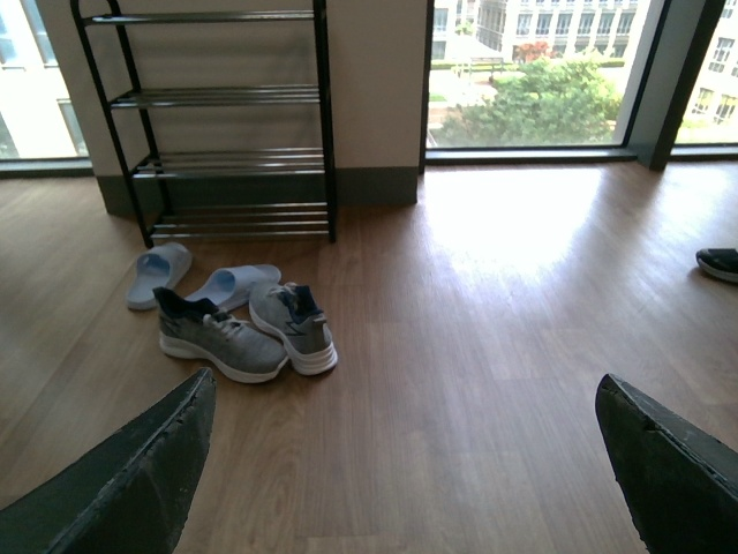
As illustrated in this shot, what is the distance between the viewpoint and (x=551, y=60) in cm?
173.6

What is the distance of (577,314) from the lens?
97.6 cm

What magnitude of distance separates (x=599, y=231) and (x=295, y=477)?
108.4cm

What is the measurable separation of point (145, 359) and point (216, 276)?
0.755ft

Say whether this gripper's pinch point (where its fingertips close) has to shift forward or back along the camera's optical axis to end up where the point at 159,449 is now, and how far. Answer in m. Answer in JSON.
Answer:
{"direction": "back", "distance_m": 0.025}

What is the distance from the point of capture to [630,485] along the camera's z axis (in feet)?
0.286

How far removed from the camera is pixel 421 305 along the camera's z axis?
1007mm

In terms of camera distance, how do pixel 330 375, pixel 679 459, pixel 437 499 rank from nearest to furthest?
pixel 679 459 < pixel 437 499 < pixel 330 375

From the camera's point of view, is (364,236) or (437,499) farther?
(364,236)

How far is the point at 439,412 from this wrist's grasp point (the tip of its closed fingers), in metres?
0.692

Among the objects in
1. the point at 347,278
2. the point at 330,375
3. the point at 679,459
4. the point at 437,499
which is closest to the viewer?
the point at 679,459

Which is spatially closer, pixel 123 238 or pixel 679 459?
pixel 679 459

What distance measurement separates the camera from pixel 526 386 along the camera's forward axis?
2.638 ft

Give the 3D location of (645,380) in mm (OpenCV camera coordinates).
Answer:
(490, 174, 809)

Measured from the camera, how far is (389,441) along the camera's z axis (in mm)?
710

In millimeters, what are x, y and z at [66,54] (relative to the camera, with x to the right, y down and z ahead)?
(-803, -603, 1204)

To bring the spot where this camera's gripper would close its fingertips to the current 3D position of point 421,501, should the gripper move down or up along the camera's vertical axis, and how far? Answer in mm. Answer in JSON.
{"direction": "down", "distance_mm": 279}

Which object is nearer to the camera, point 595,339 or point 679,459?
point 679,459

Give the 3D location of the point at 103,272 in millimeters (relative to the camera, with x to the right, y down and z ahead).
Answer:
(-655, -24, 1122)

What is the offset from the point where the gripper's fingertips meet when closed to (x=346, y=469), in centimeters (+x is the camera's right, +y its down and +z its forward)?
(-4.1, 25.1, 57.0)

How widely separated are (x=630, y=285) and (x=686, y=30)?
1.047 meters

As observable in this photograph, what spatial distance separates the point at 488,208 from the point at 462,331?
629mm

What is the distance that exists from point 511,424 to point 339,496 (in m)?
0.296

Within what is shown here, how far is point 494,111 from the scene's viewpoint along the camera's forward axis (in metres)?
1.822

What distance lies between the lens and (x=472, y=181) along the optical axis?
1.627m

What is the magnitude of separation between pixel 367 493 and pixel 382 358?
0.272 metres

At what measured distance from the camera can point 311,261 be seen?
3.814 ft
